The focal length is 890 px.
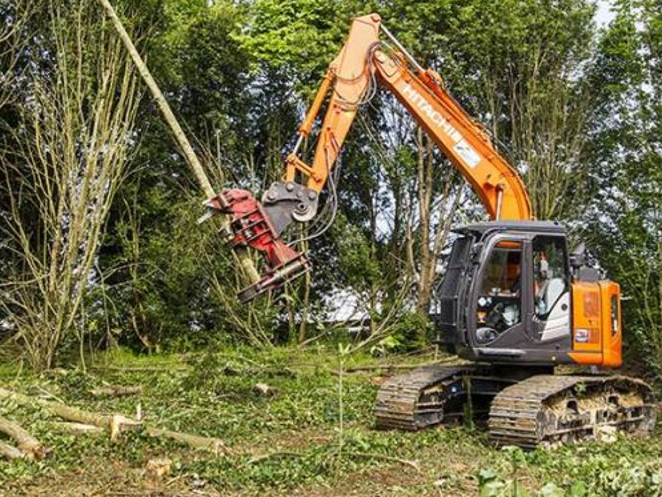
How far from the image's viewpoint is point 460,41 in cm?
1750

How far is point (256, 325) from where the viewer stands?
15.6m

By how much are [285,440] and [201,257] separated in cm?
779

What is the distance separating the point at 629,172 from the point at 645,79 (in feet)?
5.71

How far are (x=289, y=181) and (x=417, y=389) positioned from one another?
248cm

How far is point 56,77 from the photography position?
503 inches

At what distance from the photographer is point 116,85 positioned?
13.3 metres

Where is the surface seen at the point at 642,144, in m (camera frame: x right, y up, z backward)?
(5.67, 1.89, -16.04)

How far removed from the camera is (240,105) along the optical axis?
18.1m

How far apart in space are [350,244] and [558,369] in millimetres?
5692

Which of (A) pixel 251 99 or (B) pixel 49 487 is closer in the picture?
(B) pixel 49 487

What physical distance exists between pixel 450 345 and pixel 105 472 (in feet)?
12.7

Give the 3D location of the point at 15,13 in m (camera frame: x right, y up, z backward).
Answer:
(-4.64, 3.45, -13.38)

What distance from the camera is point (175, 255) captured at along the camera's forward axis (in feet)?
51.3

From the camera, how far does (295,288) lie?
52.2 ft

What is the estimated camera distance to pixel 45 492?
5.72 meters

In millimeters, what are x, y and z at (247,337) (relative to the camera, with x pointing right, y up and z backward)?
(-1463, -1560, -15739)

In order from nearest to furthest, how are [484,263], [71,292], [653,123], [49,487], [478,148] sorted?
1. [49,487]
2. [484,263]
3. [478,148]
4. [71,292]
5. [653,123]

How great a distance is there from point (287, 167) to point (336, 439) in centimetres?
307

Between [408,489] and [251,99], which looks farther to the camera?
[251,99]

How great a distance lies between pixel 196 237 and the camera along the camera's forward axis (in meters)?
15.5

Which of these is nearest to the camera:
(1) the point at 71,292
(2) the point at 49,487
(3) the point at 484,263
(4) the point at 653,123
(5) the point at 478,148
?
(2) the point at 49,487

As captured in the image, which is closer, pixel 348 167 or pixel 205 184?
pixel 205 184
